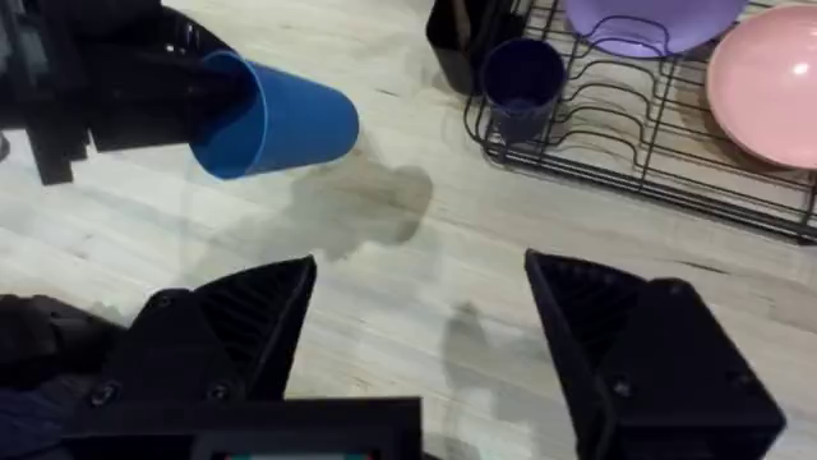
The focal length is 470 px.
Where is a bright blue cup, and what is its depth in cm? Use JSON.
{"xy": [285, 129], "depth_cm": 27.4}
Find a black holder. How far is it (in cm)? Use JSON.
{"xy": [719, 184], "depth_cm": 49.9}
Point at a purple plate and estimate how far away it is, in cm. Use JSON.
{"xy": [633, 27], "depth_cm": 51.8}
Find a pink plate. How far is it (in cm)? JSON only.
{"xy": [761, 77], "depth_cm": 48.7}
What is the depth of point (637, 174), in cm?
51.7
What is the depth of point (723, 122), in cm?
46.4
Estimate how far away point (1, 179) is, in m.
0.66
